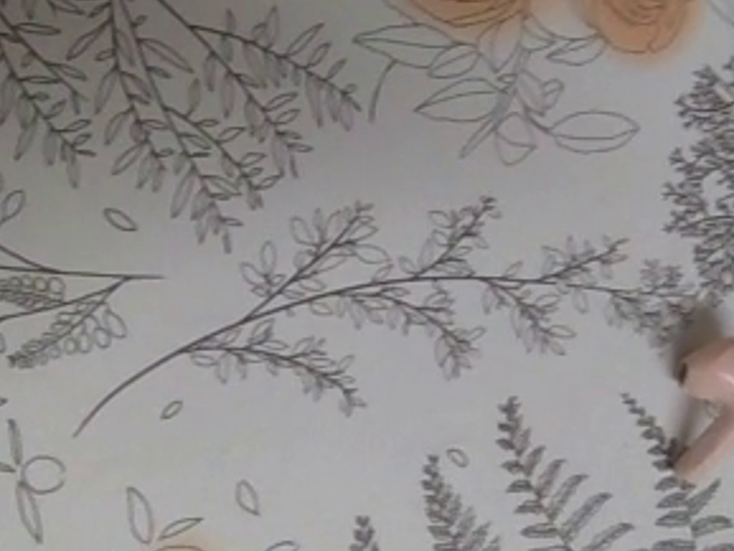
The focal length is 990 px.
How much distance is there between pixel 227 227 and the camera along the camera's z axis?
171 millimetres

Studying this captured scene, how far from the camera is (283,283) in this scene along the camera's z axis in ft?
0.579

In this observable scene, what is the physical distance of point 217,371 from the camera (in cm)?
17.3

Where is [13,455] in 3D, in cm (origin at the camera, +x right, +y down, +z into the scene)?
(-5.8, 3.0, 16.0)

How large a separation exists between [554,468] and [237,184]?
89 mm

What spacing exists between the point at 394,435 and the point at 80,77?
0.087 meters

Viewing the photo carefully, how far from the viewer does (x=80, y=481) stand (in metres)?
0.165

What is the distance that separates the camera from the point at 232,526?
17.7 cm

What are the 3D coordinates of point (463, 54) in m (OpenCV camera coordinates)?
(0.018, -0.042, 0.187)

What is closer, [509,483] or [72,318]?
[72,318]

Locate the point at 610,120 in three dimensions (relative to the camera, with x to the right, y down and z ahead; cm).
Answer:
(4.9, -3.1, 20.3)

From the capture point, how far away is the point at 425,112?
7.29 inches

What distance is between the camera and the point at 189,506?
17.3 centimetres

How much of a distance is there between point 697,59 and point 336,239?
0.090 m

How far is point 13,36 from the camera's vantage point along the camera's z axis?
15.4 cm

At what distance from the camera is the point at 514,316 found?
197mm

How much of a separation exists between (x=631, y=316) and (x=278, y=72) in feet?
0.298

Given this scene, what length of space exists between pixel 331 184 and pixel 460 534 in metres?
0.074

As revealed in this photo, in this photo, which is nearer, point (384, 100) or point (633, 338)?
point (384, 100)

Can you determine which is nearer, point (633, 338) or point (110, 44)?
point (110, 44)

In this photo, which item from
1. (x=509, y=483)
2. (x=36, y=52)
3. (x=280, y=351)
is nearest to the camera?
(x=36, y=52)

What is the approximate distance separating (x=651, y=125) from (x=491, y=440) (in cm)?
7.3

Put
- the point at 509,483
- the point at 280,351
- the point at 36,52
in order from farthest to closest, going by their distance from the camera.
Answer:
the point at 509,483 > the point at 280,351 > the point at 36,52
